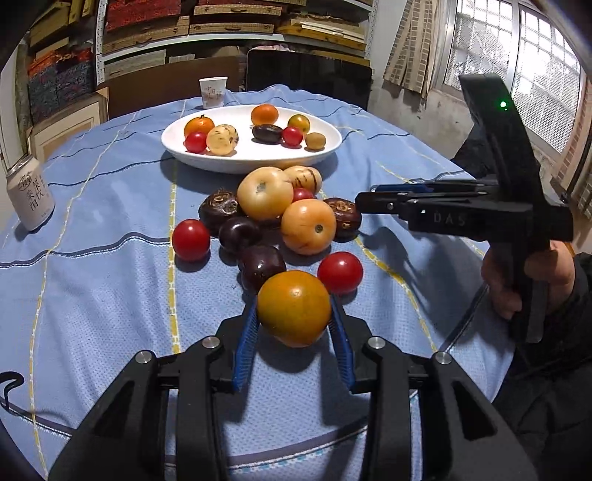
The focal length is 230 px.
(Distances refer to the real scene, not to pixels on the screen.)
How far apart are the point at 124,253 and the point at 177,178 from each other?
0.404ft

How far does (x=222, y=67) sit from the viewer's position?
39.96 inches

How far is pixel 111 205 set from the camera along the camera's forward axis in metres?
0.19

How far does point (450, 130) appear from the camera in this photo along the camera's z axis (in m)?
1.09

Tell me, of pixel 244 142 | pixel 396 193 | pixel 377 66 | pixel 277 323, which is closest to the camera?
pixel 277 323

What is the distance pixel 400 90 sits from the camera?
1283 millimetres

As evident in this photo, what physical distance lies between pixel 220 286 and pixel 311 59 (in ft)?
5.21

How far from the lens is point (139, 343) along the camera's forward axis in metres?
0.11

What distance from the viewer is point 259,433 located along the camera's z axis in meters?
0.08

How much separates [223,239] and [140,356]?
105 mm

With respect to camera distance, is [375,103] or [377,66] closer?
[377,66]

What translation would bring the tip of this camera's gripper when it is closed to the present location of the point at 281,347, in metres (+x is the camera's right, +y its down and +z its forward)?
(-0.006, 0.026, -0.007)

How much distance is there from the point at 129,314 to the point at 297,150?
280 mm

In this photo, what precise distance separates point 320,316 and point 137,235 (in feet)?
0.55

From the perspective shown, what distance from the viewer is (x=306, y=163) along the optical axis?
23.5 cm

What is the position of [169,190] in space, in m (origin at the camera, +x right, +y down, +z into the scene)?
(-0.136, -0.059, 0.220)

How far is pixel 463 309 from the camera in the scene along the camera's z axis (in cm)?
14.3

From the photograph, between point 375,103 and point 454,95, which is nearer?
point 454,95

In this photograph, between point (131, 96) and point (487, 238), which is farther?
point (131, 96)

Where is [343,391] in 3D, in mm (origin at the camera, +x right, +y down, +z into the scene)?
(28, 82, 105)

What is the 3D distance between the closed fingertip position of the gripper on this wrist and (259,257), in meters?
0.04

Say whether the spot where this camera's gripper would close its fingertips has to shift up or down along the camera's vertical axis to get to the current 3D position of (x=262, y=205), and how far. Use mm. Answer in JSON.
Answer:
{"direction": "up", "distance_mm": 63}

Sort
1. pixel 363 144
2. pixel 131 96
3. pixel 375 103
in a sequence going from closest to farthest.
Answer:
1. pixel 363 144
2. pixel 131 96
3. pixel 375 103

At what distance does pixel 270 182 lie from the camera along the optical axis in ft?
0.54

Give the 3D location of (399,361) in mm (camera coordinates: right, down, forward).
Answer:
(35, 39, 62)

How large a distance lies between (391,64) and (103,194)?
1869 millimetres

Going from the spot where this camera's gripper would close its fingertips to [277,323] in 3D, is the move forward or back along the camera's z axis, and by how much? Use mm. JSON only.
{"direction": "back", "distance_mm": 34}
